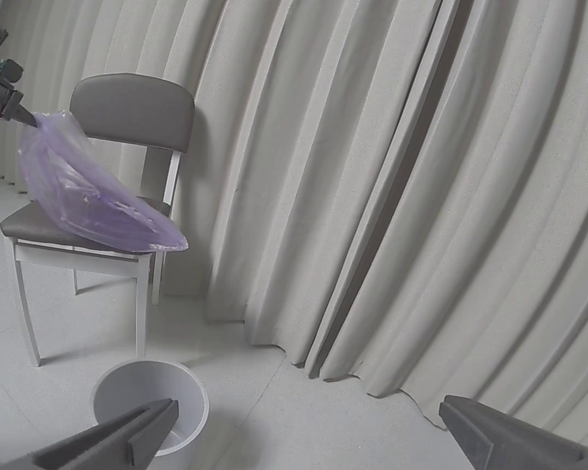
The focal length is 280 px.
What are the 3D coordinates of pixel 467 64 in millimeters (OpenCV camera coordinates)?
(435, -446, 592)

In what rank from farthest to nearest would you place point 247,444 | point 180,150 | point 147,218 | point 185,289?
1. point 185,289
2. point 180,150
3. point 247,444
4. point 147,218

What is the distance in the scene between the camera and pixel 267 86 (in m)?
0.788

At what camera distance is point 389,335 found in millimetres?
860

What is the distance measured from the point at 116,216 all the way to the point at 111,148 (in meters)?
0.855

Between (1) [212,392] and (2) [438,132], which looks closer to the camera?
(2) [438,132]

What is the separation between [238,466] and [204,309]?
60.7 cm

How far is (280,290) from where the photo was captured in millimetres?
927

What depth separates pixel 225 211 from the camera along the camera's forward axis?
0.945 meters

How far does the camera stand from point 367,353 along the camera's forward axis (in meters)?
0.911

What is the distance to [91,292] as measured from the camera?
3.185ft

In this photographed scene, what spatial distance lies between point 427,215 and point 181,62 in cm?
95.5

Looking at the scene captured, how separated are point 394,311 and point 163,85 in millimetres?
1005

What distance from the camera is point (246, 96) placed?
36.13 inches

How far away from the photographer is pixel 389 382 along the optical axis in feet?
2.837

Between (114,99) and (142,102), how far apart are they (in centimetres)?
8.6

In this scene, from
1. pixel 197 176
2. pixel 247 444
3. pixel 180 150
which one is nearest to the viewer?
pixel 247 444

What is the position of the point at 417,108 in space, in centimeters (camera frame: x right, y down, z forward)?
(30.0, -31.8, 63.8)

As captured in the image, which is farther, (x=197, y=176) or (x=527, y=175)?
(x=197, y=176)

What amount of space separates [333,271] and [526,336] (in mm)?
640

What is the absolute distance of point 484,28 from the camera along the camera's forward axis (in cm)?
55.9

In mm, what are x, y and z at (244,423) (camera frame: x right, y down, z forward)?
(-145, 527, 685)

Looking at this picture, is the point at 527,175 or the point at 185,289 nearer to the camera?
the point at 527,175
